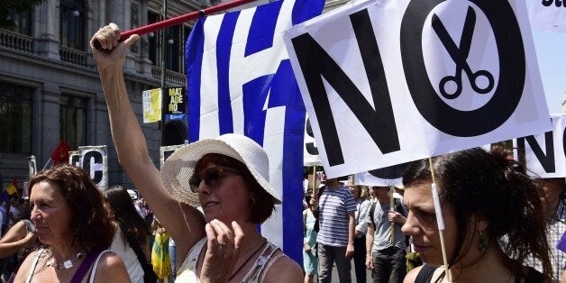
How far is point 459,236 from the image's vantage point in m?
2.20

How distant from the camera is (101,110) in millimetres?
27703

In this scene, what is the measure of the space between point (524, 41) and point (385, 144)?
673 millimetres

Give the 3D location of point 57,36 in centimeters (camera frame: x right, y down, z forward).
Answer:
(-832, -387, 2544)

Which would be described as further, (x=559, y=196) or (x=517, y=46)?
(x=559, y=196)

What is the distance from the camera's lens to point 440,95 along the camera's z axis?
263 centimetres

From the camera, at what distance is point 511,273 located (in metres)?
2.23

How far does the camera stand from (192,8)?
3338 cm

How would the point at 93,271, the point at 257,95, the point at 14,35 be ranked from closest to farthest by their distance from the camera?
the point at 93,271
the point at 257,95
the point at 14,35

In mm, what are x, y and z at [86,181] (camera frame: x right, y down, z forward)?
(-975, 199, 3434)

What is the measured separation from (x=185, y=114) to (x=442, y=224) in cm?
2144

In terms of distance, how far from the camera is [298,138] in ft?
12.3

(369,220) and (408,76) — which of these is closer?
(408,76)

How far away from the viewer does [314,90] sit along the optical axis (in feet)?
9.59

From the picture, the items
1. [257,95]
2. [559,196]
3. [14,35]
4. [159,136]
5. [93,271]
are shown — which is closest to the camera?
[93,271]

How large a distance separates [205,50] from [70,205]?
1.37m

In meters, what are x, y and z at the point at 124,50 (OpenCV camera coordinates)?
(-0.65, -0.37, 2.82)

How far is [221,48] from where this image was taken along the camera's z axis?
163 inches

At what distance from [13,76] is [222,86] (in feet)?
69.0

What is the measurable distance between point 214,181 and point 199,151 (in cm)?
21

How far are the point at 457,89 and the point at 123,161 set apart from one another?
1338 mm

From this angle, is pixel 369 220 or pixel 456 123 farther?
pixel 369 220

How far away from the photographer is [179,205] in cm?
271
